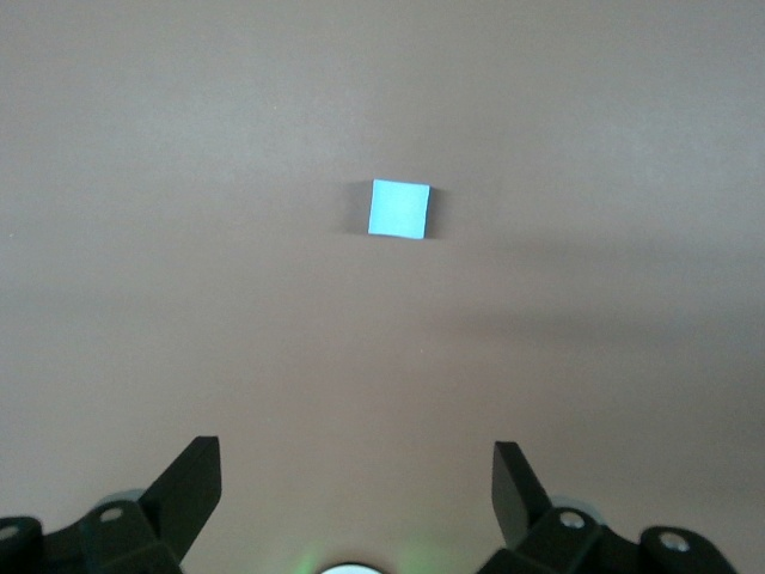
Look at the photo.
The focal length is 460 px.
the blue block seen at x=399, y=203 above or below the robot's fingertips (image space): Above.
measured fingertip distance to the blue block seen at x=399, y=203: 374 mm.
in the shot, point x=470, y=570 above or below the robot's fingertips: Below.
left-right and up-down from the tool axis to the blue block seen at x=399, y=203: 24 mm right, then 128 mm up.
